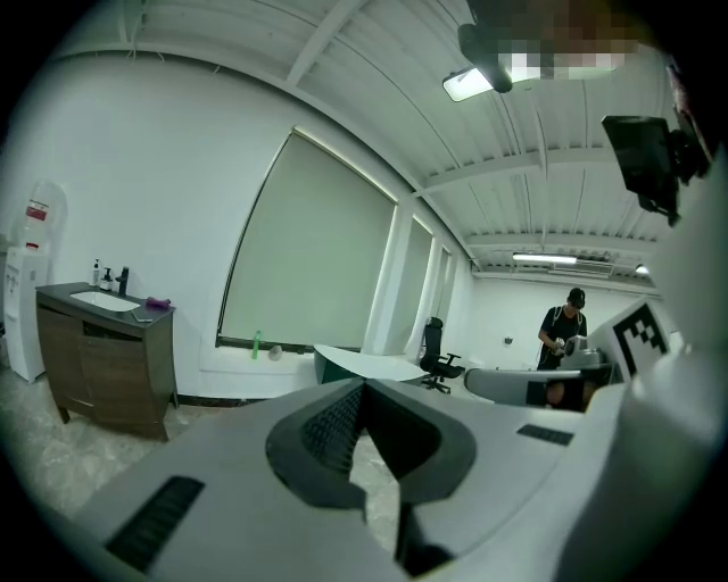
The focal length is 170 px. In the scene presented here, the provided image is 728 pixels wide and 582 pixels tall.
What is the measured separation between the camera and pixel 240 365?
1.123 metres

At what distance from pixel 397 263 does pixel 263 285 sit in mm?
1573

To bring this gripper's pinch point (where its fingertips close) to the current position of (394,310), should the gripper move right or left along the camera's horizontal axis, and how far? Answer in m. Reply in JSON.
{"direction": "right", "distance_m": 0.440}

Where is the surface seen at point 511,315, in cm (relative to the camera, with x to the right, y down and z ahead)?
(360.2, 54.1, 341.7)

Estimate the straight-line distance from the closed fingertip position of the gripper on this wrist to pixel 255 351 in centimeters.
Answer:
151.9

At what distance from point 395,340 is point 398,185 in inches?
87.05

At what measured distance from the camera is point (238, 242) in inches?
46.49

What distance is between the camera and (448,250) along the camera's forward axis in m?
3.344

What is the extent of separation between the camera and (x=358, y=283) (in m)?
2.006

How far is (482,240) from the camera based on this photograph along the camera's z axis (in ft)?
9.579

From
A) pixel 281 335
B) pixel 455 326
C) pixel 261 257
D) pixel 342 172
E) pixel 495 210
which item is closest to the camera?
pixel 261 257

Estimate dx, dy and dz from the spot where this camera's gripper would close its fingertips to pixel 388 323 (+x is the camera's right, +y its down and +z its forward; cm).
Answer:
(32.0, 33.5, 206.8)

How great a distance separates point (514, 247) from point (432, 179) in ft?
7.109

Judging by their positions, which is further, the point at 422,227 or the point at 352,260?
the point at 422,227

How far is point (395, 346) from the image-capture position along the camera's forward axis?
2.561 meters

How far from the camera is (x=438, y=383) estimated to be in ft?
7.786

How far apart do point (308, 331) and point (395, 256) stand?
136.6 centimetres

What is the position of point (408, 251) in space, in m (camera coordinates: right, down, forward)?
(0.691, -0.624, 2.504)

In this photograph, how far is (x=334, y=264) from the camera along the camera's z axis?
1.780 meters

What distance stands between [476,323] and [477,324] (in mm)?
41

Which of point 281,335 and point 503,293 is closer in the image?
point 281,335

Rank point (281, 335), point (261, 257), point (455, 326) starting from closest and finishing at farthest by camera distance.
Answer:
point (261, 257) < point (281, 335) < point (455, 326)

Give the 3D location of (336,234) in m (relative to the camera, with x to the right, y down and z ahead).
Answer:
(-0.281, -0.616, 1.747)

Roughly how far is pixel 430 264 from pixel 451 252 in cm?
95.2

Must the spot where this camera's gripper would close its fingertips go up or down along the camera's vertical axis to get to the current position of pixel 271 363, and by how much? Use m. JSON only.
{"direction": "down", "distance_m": 0.544}

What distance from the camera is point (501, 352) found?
11.127ft

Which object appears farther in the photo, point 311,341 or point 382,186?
point 382,186
